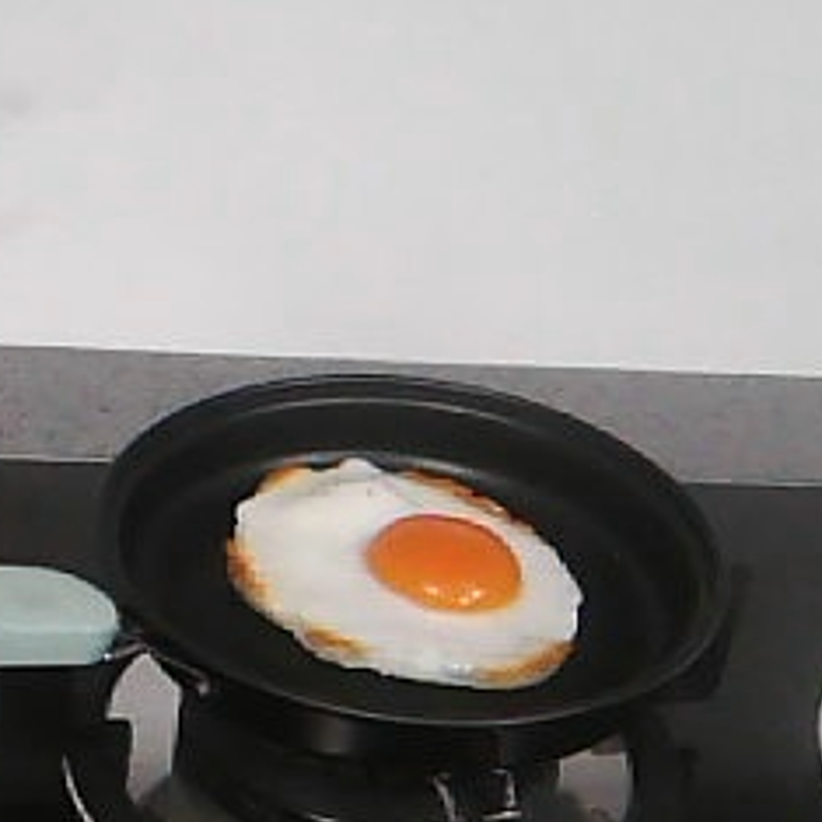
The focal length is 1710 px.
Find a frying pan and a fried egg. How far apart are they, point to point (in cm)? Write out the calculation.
Frying pan: at (627, 526), depth ~ 47.3 cm
Fried egg: at (400, 575), depth ~ 45.1 cm
Difference across the image ~ 6.7 cm
Depth difference = 47.3 - 45.1 = 2.2 cm
Total distance = sqrt(difference across the image**2 + depth difference**2) = sqrt(6.7**2 + 2.2**2) = 7.1 cm
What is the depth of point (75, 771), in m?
0.473
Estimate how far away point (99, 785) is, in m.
0.469
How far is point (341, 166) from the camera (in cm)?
67.6
